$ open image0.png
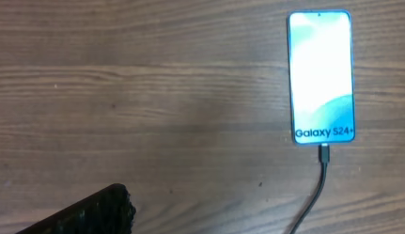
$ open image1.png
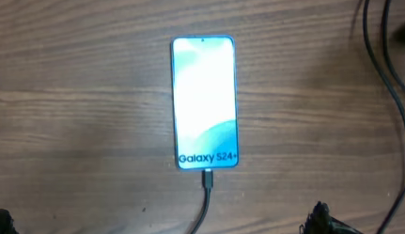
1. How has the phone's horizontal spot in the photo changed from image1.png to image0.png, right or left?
right
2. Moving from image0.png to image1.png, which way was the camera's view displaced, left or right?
right
